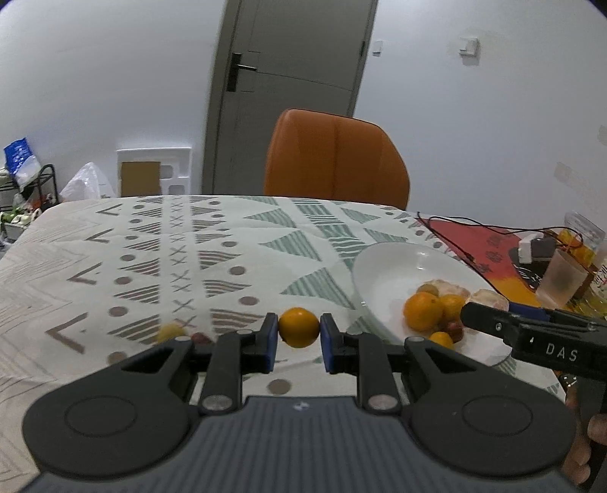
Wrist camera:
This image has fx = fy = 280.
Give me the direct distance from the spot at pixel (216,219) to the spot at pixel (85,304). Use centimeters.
22.6 centimeters
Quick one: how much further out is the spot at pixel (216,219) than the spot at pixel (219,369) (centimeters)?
32.0 centimeters
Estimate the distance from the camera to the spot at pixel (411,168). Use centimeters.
121.3 centimeters
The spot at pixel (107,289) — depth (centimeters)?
22.8 centimeters
